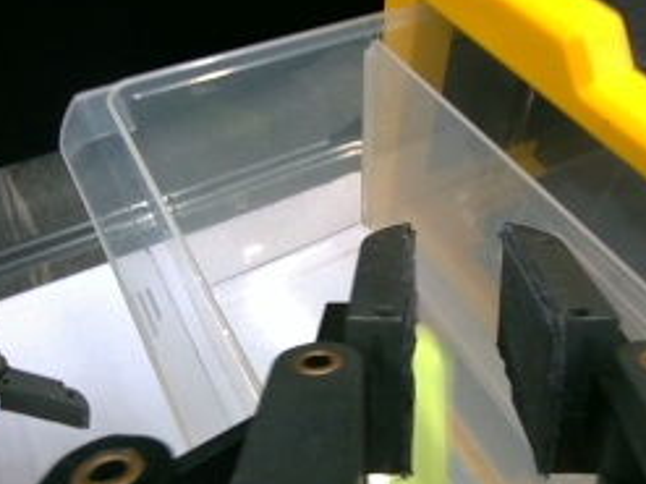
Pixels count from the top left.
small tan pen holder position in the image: no small tan pen holder in this image
far object point <221, 19> vs point <644, 61>: point <221, 19>
which farther point <550, 213> vs point <375, 58>: point <375, 58>
distance from camera to the pulled-out drawer seen at <197, 187> (metres): 0.16
